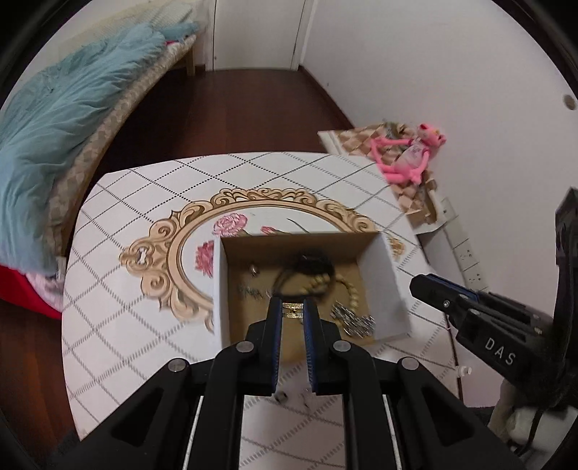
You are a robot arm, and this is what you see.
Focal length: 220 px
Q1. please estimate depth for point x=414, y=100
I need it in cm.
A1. That's 65.4cm.

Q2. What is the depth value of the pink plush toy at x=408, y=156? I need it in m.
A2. About 0.667m from the camera.

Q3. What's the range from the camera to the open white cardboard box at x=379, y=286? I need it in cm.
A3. It's 23.8cm away.

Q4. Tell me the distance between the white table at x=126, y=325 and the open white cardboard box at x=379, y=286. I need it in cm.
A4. About 30.4cm, straight-line.

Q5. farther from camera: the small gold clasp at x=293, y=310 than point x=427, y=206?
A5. no

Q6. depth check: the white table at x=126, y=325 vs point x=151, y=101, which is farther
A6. Farther: point x=151, y=101

